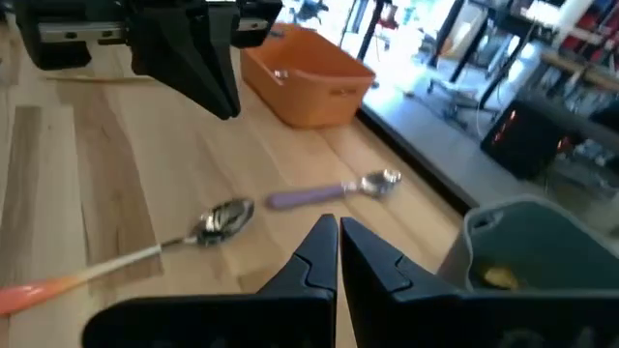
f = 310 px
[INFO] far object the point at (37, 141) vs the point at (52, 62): the point at (37, 141)
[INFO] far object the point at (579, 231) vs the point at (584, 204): the point at (584, 204)
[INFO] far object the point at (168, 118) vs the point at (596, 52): the point at (596, 52)
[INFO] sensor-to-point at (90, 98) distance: 346mm
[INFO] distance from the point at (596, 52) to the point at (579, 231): 3470mm
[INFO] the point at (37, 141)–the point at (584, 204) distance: 3304mm
